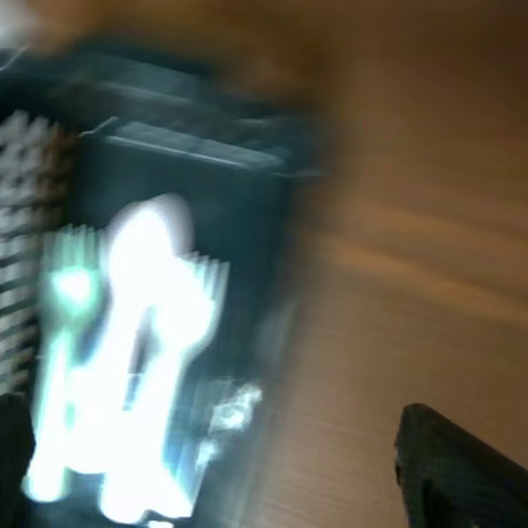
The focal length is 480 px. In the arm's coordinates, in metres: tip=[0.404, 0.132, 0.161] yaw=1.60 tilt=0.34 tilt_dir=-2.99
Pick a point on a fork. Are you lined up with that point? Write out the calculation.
Fork: at (71, 302)
Going straight down, the gripper lands at: (226, 297)
Offset right in the picture ≈ -0.081 m
Offset up in the picture ≈ -0.001 m
Picture right, in the arm's axes = (cos(yaw), sin(yaw)) = (cos(1.60), sin(1.60)) = (-0.029, 1.000)
Picture up, in the arm's axes = (-sin(yaw), cos(yaw)) = (-1.000, -0.029)
Move = offset right * picture right + offset up * picture up = -0.081 * (-0.029, 1.000) + (-0.001) * (-1.000, -0.029) = (0.003, -0.081) m
Goal = tip + move = (0.404, 0.132) + (0.003, -0.081) = (0.407, 0.051) m
Distance to move = sqrt(0.003^2 + (-0.081)^2) = 0.081 m
Lined up (within 0.02 m)? 0.081 >= 0.02, so no
